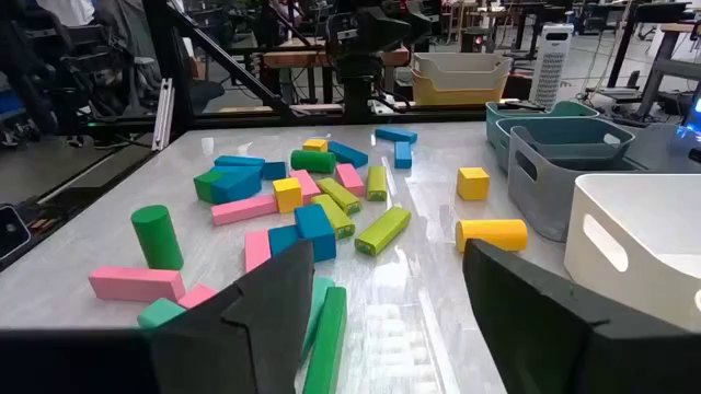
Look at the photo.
Operator: Of the two objects the yellow block at [505, 233] and the yellow cube at [286, 186], which is at the smaller distance from the gripper's fingertips?
Robot: the yellow block
Operator: If you compare how far the white bin at [633, 239] and the pink bar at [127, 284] are from the gripper's fingertips, which one is closer?
Robot: the white bin
